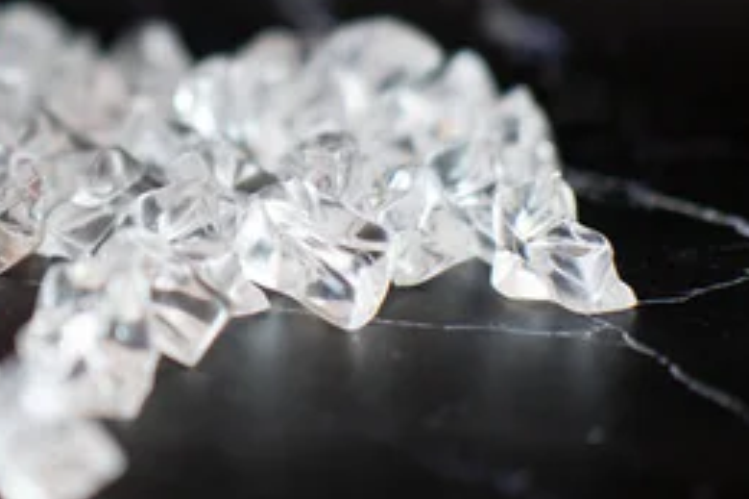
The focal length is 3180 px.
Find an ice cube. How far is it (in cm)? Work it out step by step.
Location: (318, 258)
Edges: (243, 220), (384, 292)
Span in the image = sqrt((384 - 243)**2 + (292 - 220)**2) = 158 px
Actual span ~ 2.5 cm
Distance = focal length * actual span / span in the image = 3180 * 2.5 / 158 = 50.3 cm
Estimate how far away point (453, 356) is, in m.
0.490
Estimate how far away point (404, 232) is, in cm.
52.0
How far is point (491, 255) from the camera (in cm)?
52.5
